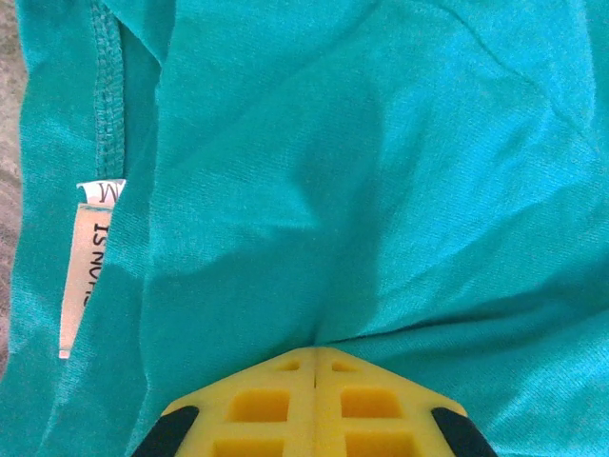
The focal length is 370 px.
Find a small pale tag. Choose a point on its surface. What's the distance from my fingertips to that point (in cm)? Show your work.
Where the fingertips would meet: at (314, 369), depth ≈ 9.3 cm
Small pale tag: at (91, 224), depth ≈ 8.9 cm
Forward = object depth - fingertip depth = 8.9 - 9.3 = -0.4 cm
Right of the fingertips ≈ -5.4 cm
Down from the fingertips ≈ -3.6 cm
Straight-line distance = √(forward² + right² + down²) = √((-0.4)² + (-5.4)² + (-3.6)²) = 6.5 cm
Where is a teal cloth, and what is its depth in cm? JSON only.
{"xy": [368, 178], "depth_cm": 9.3}
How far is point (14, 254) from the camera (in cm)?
9.3
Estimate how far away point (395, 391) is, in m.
0.069
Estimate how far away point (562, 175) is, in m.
0.099
